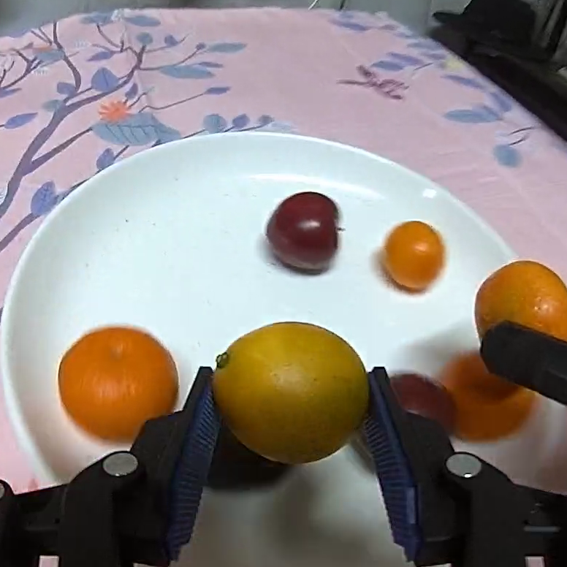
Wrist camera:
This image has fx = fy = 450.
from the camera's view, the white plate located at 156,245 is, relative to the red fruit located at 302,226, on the left.
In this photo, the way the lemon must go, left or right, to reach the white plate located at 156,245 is left.
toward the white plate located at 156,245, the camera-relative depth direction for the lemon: farther
